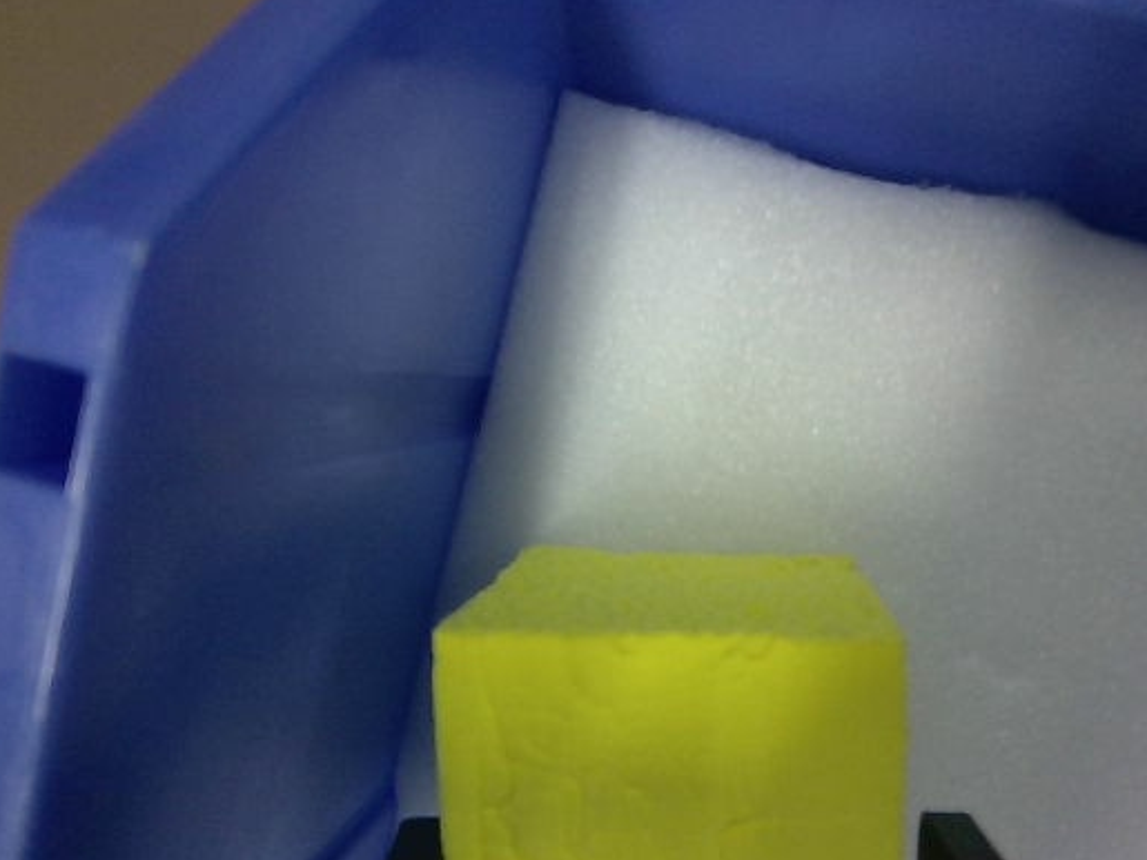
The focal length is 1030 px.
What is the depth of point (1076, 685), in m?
0.177
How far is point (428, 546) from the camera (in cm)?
17.9
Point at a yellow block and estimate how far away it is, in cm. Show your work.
Position in the image: (667, 803)
Edges: (439, 784), (904, 793)
Apparent size = sqrt((904 - 439)**2 + (793 - 784)**2) = 465 px
Real size ~ 5.8 cm
Depth = focal length * real size / apparent size = 1030 * 5.8 / 465 = 12.8 cm
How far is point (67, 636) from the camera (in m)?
0.089
